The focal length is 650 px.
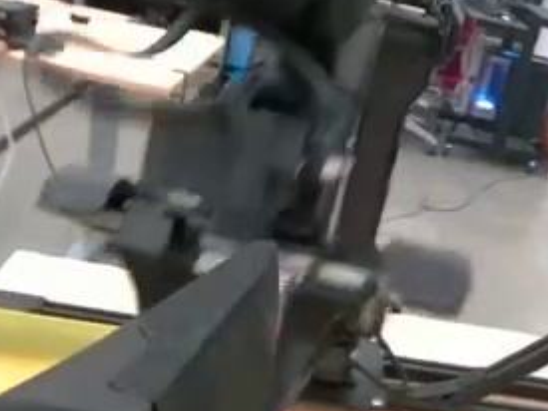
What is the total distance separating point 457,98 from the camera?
415.2 cm

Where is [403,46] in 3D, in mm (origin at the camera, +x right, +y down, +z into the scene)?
(109, -133, 526)

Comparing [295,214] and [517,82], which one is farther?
[517,82]

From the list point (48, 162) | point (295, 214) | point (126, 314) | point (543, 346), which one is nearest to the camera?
point (295, 214)

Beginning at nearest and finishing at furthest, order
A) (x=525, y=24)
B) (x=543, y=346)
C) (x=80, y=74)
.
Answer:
(x=543, y=346), (x=80, y=74), (x=525, y=24)

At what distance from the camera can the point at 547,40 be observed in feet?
12.869

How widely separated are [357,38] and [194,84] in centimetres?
183.2

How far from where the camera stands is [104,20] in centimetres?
233.6

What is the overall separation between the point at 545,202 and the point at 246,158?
375.3 centimetres

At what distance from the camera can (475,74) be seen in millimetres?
4107

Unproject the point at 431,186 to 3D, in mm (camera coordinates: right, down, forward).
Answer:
(892, -107, 3561)

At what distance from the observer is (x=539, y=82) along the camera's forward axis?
3.966 metres

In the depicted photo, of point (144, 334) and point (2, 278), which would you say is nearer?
point (144, 334)

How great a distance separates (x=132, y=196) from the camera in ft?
0.932

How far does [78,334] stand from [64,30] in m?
1.670

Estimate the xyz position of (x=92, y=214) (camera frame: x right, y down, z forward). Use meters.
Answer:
(-0.075, 0.003, 0.285)

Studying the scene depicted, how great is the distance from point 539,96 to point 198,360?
4.345 meters

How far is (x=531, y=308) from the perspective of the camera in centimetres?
259.5

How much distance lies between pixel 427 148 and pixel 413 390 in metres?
3.523

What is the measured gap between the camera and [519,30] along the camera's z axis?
12.224 ft

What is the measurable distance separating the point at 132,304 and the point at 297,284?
593 millimetres

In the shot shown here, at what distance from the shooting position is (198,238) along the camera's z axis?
0.916ft

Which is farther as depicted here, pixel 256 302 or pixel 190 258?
pixel 190 258
